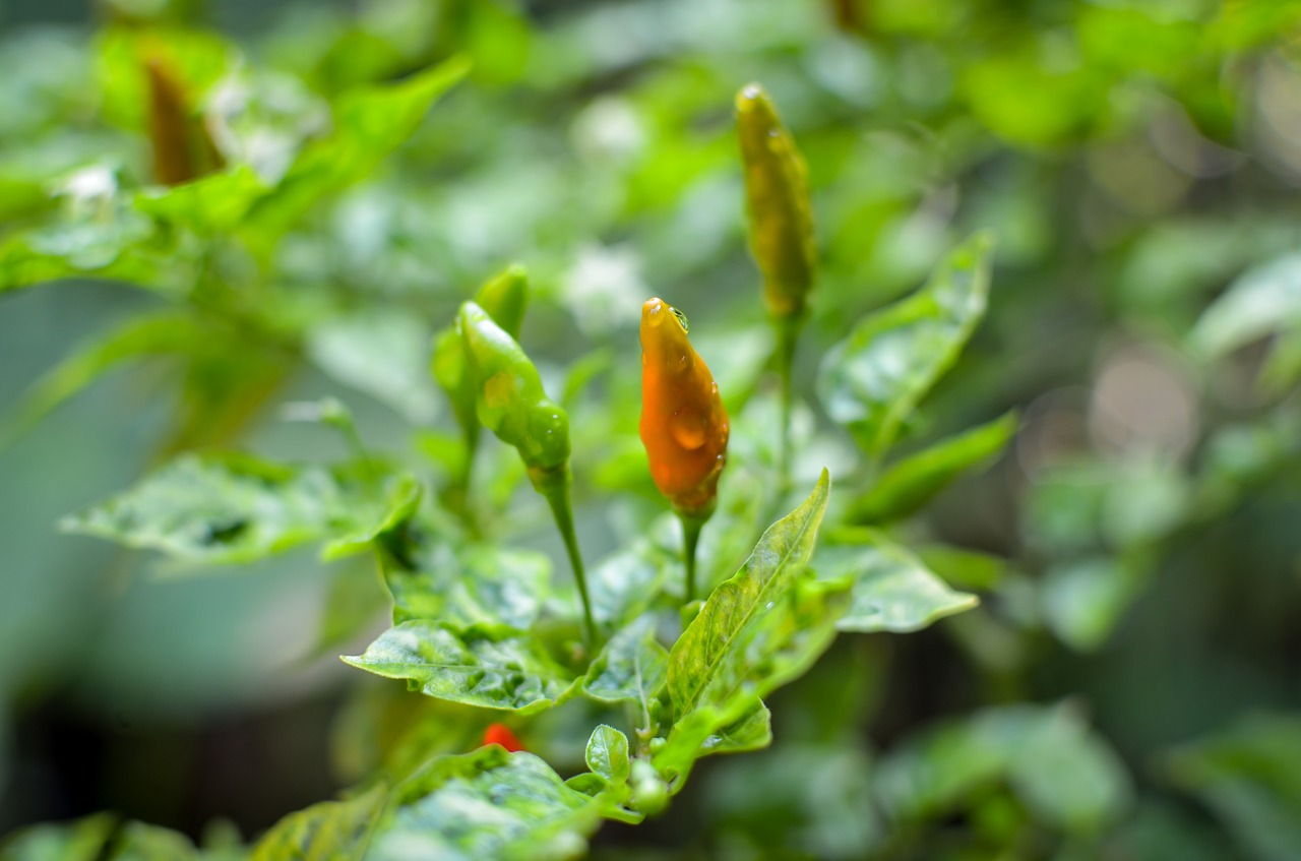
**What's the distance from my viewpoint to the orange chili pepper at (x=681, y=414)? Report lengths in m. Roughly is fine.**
Approximately 0.18 m.

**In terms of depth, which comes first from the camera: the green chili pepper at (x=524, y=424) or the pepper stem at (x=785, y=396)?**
The green chili pepper is nearer.

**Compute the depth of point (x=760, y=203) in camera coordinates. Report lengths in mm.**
199 mm or so.

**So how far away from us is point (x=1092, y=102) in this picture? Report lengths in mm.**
Somewhere near 280 mm.

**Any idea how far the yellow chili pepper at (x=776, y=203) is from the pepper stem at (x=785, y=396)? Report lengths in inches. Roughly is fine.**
Approximately 1 in.

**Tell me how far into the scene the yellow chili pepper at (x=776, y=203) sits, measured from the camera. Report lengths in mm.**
Maybe 198 mm.

